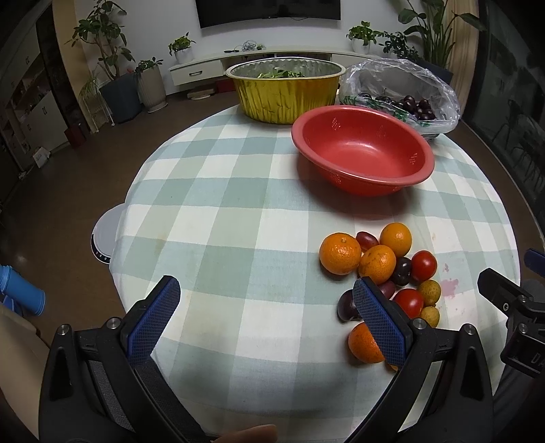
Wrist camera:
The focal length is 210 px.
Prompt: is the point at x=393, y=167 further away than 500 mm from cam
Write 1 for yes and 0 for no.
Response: 0

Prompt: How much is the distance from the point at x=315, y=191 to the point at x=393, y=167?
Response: Roughly 139 mm.

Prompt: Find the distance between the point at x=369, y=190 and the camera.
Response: Estimated at 211 mm.

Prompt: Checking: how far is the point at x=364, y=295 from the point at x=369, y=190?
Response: 151 mm or so.

